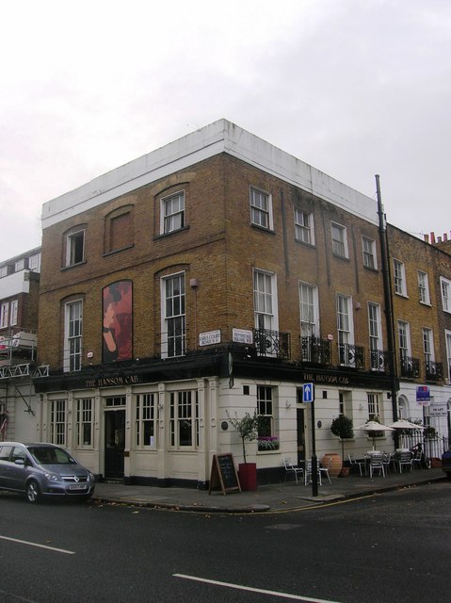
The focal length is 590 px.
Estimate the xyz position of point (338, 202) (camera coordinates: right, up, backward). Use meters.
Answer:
(4.56, 4.00, -23.97)

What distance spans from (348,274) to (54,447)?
13010mm

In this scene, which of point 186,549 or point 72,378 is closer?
point 186,549

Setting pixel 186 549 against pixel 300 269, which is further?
pixel 300 269

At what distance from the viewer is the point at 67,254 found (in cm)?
2419

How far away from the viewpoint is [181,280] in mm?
19500

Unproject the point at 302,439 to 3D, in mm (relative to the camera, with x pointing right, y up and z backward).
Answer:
(2616, -4673, -20141)

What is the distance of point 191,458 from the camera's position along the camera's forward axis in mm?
17891

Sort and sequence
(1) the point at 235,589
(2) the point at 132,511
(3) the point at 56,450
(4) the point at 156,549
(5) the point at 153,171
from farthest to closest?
(5) the point at 153,171, (3) the point at 56,450, (2) the point at 132,511, (4) the point at 156,549, (1) the point at 235,589

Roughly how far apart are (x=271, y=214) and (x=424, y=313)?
1197 centimetres

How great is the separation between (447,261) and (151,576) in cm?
2801

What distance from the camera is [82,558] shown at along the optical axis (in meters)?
8.17

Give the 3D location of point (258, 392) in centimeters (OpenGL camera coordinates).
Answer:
(104, -286, -1873)

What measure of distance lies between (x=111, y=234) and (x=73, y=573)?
1639 cm

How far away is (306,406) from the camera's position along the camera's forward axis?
66.7 feet

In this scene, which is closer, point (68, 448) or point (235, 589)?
point (235, 589)

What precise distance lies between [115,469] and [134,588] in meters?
14.5

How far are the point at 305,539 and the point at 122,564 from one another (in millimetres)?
3192

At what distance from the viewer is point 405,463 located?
21.8 metres

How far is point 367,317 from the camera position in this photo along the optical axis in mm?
24484

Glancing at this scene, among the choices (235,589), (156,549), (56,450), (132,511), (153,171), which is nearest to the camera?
(235,589)

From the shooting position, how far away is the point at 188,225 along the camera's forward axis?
63.1 ft

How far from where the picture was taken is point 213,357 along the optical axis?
56.6ft
